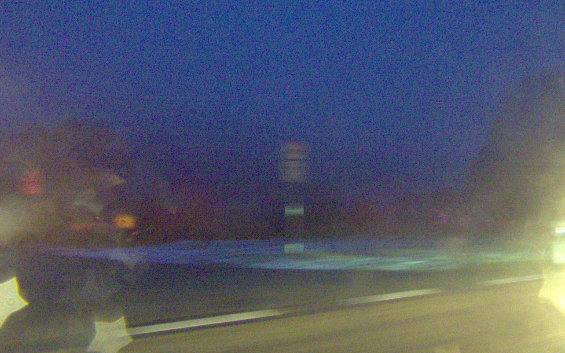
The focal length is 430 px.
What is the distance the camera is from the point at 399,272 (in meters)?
9.33

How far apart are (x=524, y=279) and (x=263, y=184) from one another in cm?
691

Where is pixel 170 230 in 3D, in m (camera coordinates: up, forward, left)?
(-2.41, 20.28, 5.14)

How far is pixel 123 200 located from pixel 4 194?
230 inches

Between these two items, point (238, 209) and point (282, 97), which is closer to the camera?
point (282, 97)

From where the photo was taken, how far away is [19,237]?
861 inches

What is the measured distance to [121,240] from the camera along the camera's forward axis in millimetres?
19802

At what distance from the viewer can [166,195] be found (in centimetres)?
2199

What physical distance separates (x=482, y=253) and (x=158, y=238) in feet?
45.5

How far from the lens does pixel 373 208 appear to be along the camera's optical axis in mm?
26262

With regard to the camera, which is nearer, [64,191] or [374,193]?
[64,191]

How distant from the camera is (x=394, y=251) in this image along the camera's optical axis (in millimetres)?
12419

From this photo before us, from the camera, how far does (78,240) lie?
65.5ft

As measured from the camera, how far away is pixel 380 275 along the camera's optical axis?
7930mm

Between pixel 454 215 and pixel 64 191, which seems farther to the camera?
pixel 454 215

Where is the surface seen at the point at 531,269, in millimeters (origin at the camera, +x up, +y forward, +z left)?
(-1778, 8288, -4951)

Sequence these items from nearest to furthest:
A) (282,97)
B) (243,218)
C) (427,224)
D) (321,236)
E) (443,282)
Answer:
(443,282) → (282,97) → (321,236) → (243,218) → (427,224)

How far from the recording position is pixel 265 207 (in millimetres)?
23482

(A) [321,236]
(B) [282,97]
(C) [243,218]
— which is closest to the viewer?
(B) [282,97]

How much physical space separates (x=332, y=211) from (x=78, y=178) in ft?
45.2

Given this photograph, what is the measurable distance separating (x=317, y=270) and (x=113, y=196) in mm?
14510

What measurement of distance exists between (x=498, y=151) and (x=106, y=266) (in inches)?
2236

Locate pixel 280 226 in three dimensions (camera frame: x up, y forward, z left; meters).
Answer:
(-2.87, 25.78, 0.12)
